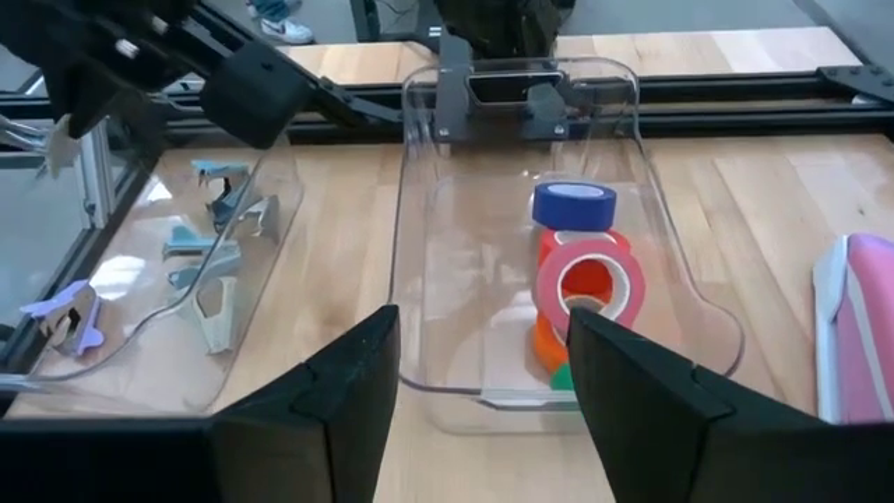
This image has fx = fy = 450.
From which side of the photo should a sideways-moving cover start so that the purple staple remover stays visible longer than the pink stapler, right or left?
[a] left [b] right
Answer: [b] right
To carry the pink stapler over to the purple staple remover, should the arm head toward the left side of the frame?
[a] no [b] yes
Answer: [b] yes
